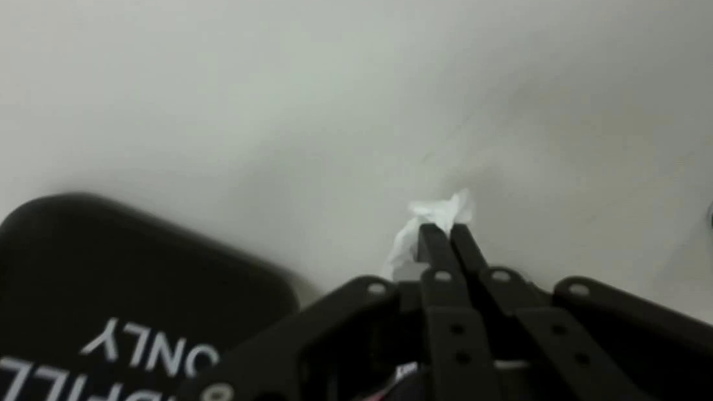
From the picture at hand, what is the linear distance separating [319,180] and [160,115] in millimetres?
81

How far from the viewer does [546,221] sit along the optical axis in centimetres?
26.4

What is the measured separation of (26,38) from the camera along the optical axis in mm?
192

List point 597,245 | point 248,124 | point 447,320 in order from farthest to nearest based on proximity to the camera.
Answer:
point 597,245 > point 248,124 > point 447,320

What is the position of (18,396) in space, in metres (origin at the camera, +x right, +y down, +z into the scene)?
(-0.130, 0.075, 0.182)

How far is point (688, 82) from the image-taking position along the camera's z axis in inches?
8.02

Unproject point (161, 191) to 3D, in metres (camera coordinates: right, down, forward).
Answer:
(-0.104, -0.005, 0.253)

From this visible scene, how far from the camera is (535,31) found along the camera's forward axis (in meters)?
0.19

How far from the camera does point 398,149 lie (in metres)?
0.23

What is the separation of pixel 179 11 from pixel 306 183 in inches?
3.91

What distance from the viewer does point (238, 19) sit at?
0.608ft

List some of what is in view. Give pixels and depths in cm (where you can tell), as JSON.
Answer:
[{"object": "bin", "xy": [100, 274], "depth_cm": 23.1}, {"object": "tissue", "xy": [440, 212]}]

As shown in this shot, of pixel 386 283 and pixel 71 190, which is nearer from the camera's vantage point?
pixel 386 283

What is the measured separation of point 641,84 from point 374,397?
0.18 metres

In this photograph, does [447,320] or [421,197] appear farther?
[421,197]

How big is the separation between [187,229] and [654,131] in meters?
0.25

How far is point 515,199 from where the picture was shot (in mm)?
253

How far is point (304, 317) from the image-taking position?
10.8cm
